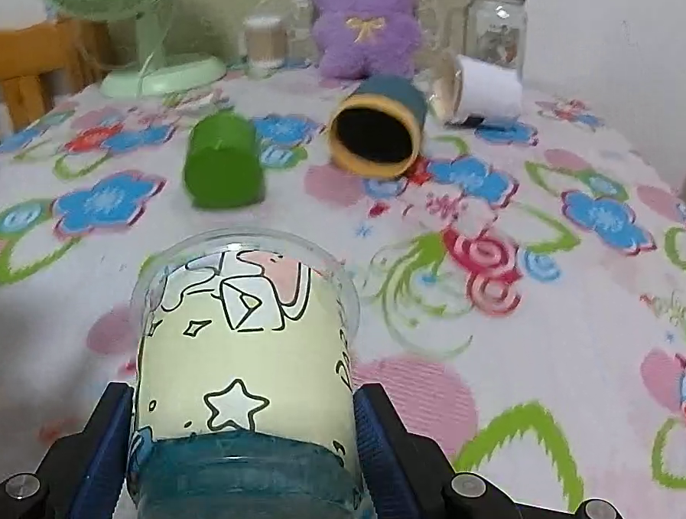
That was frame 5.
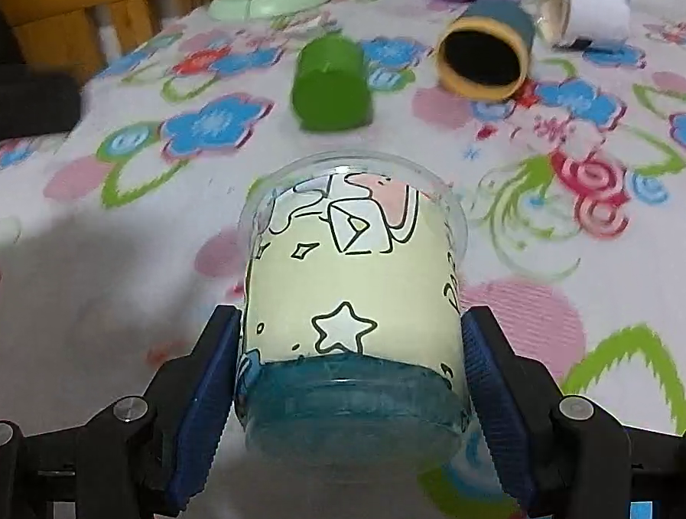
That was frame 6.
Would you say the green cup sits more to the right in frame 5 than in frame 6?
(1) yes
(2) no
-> 2
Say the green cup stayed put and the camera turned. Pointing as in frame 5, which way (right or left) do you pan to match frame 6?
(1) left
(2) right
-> 1
